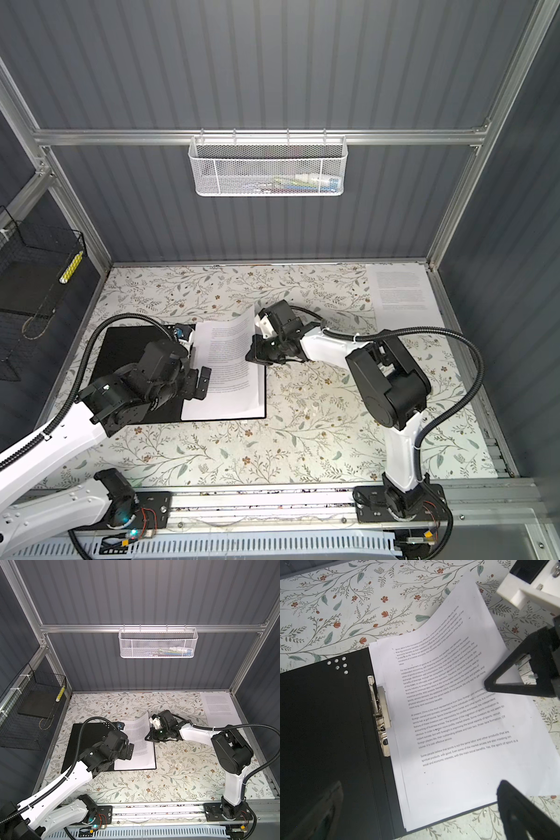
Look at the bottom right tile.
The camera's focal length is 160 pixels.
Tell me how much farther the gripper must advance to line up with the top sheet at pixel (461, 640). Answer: The top sheet at pixel (461, 640): 21.9cm.
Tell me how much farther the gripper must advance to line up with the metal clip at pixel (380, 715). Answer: The metal clip at pixel (380, 715): 16.5cm.
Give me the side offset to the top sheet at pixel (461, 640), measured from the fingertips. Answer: Looks like 7.6cm right.
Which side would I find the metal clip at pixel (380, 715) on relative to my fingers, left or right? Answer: My answer: left.
